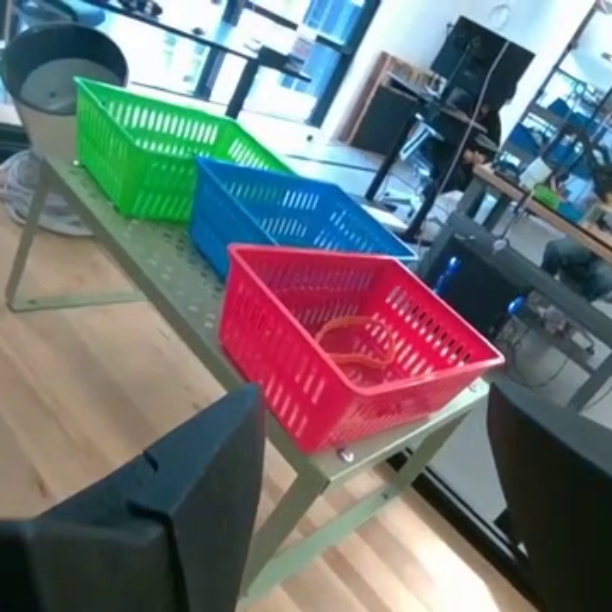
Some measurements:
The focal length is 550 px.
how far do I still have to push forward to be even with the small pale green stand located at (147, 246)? 26.6 centimeters.
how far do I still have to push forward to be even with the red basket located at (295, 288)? 22.4 centimeters.
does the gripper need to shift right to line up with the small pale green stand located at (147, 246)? No.
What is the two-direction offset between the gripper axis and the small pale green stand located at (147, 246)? 13.9 centimeters to the left; 3.7 centimeters down.
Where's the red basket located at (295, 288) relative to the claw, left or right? Left.
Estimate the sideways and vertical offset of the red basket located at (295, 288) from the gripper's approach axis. 3.6 centimeters to the left; 5.3 centimeters down.
